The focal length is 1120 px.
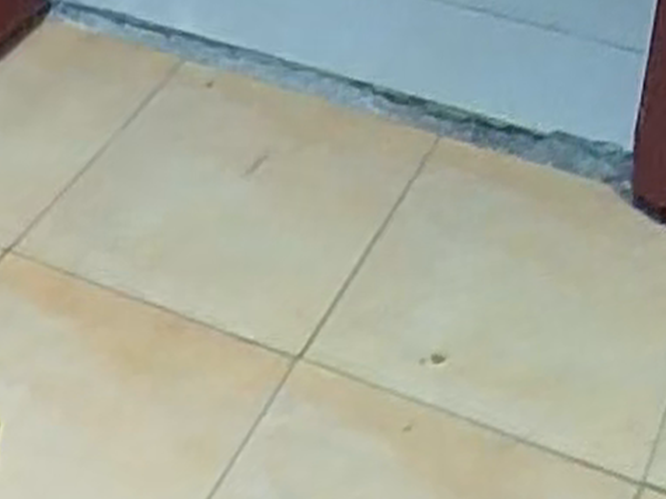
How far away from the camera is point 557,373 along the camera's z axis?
93.0 centimetres

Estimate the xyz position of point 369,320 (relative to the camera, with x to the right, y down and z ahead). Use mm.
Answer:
(32, 61, 978)

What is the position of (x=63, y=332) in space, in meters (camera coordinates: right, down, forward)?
(-0.233, 0.072, 1.004)

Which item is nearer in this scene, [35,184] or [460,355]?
[460,355]

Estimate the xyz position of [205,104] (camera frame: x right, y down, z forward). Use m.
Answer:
(-0.135, -0.155, 1.211)

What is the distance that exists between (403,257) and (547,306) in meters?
0.137

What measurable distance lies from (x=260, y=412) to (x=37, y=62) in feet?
1.757

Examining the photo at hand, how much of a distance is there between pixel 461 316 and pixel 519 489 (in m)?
0.167

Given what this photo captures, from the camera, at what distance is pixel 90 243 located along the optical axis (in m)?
1.068

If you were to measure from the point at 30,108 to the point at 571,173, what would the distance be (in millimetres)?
570

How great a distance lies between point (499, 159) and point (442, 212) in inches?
4.42

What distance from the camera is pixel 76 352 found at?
0.984m

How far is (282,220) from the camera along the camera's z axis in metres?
1.069

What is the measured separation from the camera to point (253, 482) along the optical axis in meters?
0.904

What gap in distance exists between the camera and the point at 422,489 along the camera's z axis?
88.6 cm

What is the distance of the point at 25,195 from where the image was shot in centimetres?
114.0

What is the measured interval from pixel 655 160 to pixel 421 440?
344mm

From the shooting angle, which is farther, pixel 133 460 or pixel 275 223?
pixel 275 223

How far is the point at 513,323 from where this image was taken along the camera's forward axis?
964mm

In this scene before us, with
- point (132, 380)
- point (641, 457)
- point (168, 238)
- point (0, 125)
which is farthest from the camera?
point (0, 125)

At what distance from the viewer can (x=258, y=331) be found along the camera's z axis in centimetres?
97.3

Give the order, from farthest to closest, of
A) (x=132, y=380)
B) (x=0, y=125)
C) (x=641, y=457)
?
(x=0, y=125)
(x=132, y=380)
(x=641, y=457)
